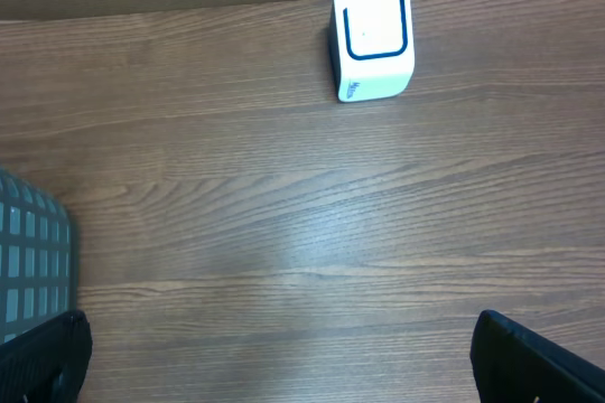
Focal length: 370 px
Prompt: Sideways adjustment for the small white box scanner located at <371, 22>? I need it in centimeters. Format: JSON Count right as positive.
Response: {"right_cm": 11.1}

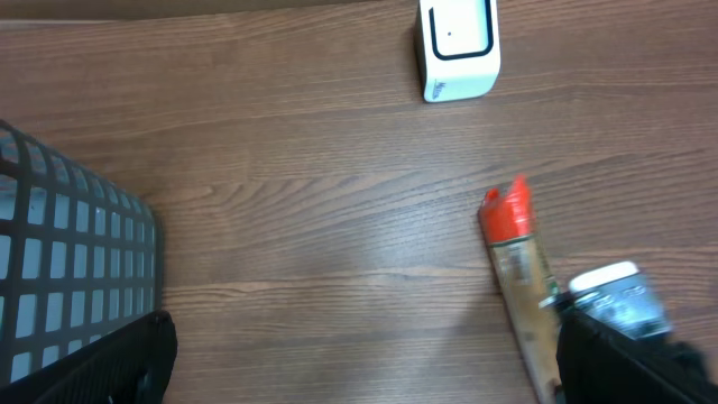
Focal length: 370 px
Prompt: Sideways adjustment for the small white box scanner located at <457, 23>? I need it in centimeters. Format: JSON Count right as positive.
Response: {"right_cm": 11.1}

